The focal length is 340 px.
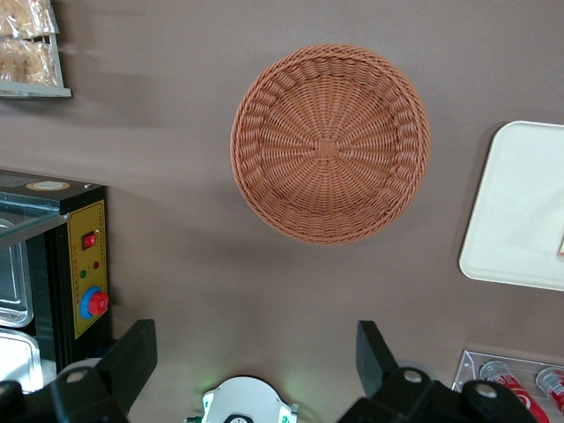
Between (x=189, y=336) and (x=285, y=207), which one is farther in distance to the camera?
(x=189, y=336)

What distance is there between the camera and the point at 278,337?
0.671 metres

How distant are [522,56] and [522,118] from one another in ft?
0.287

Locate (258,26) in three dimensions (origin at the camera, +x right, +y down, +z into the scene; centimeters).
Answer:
(-3.9, -28.9, 51.9)

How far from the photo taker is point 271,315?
660 mm

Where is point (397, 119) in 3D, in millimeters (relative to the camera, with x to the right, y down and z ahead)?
(170, -146, 514)

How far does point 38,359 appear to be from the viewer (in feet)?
1.989

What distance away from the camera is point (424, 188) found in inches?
22.10

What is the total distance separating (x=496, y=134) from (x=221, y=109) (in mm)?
434

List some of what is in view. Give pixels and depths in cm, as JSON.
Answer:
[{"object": "red button", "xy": [99, 303], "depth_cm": 63.2}]

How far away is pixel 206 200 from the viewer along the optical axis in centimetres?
60.8

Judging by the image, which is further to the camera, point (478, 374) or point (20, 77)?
point (478, 374)

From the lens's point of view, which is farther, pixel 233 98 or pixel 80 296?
pixel 80 296

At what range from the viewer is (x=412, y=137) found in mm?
499

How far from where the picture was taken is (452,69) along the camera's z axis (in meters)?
0.508

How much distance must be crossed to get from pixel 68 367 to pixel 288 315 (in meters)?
0.401

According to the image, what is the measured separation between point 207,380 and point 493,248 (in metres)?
0.610

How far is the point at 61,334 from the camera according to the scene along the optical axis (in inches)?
22.81
